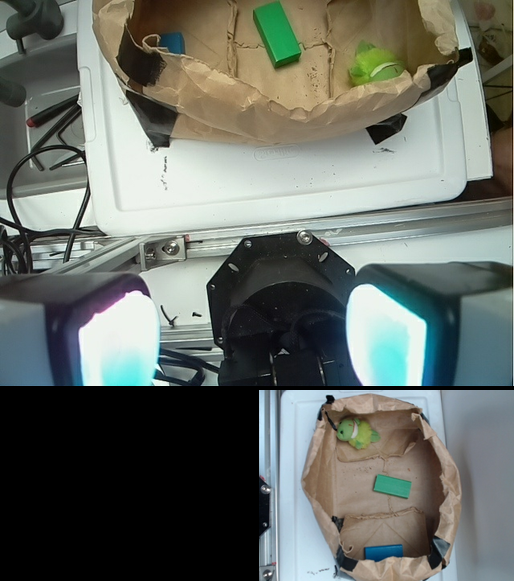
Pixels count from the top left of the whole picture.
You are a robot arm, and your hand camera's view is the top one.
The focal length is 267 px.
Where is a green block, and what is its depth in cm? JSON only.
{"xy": [277, 33], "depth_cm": 26.8}
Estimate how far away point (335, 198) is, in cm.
28.0
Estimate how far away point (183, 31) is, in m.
0.28
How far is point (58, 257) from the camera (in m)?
0.32
